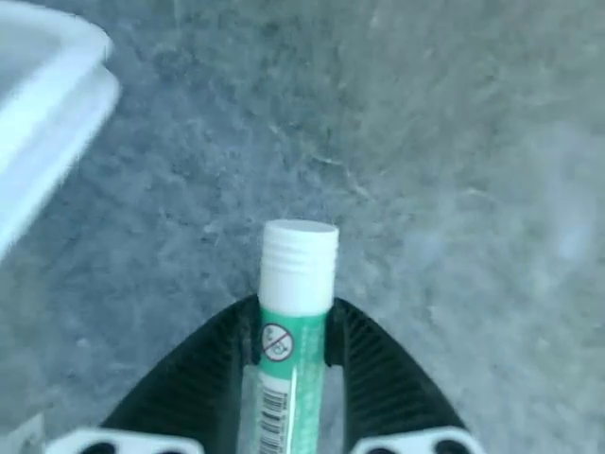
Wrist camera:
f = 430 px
Q1. Is the camera closer to point <354, 373> than to point <530, 288>? Yes or no?
A1. Yes.

Q2. Estimate depth: point <94, 422>. Use cm. Just the number.
A2. 16.6

Q3. What's the distance from my viewpoint to point <194, 244>? Use cm. Just the number.
A3. 16.2

Q4. Give the 3D distance separating point <354, 373> and point <401, 72>. Use cm. Just the number.
A4. 11.1

Q5. Can you measure point <388, 312> to point <94, 422>? Use cm. Just the number.
A5. 12.2

